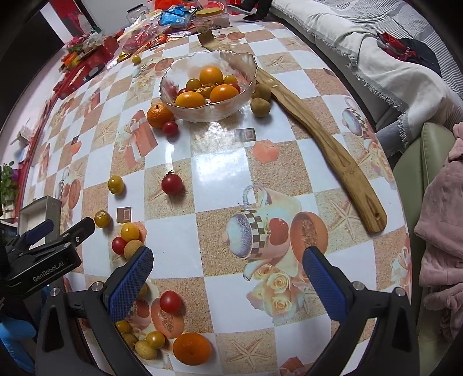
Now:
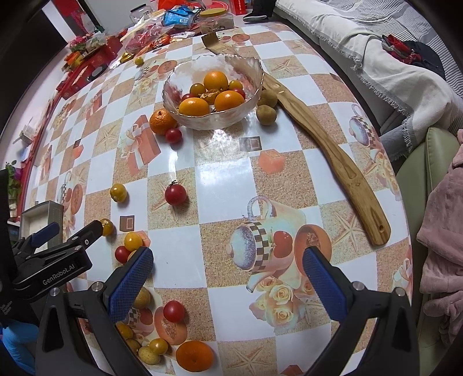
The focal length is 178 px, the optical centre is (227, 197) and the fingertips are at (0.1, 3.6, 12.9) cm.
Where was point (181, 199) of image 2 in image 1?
[177, 188]
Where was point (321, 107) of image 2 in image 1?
[314, 99]
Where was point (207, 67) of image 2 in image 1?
[202, 63]
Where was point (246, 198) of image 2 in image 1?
[241, 187]
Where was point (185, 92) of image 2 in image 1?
[181, 87]
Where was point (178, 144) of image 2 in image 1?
[175, 137]
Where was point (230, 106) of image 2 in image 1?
[224, 97]
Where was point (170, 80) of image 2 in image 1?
[167, 76]
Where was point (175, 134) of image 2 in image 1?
[171, 126]
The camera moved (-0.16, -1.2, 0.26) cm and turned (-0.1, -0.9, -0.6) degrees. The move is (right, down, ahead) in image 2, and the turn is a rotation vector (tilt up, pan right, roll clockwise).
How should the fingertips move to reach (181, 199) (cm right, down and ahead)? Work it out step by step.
In image 1: (177, 188)
Lens distortion: small
Corrected for the turn = (177, 188) rotated by (0.1, 0.9, 0.6) degrees = (180, 187)
Disparity in y = 187 - 199 = -12 px
Pixels from centre = 187 - 197 = -10 px
Depth = (focal length * move down - pixels from centre * move ahead) / disparity = (178 * (-1.2) - (-10) * 0.26) / (-12) = (-213.6 - (-2.6)) / (-12) = -211 / (-12) = 17.6 cm
Right of the camera = (x - centre x) * depth / focal length = (181 - 227) * 17.6 / 178 = -4.5 cm
Down from the camera = (y - centre y) * depth / focal length = (199 - 197) * 17.6 / 178 = 0.2 cm
From the fingertips = (right, down, depth) - fingertips = (-4.5, 0.2, 17.6) - (0.1, 3.6, 12.9) = (-4.6, -3.4, 4.7) cm
Between the fingers? no
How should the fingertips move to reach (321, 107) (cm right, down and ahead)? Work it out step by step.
In image 1: (314, 99)
Lens distortion: too large to triangulate
Depth ~ 19.4 cm
Right of the camera ~ 12.8 cm
Down from the camera ~ -12.2 cm
From the fingertips = (right, down, depth) - fingertips = (12.8, -12.2, 19.4) - (0.1, 3.6, 12.9) = (12.7, -15.8, 6.5) cm
Between the fingers? no
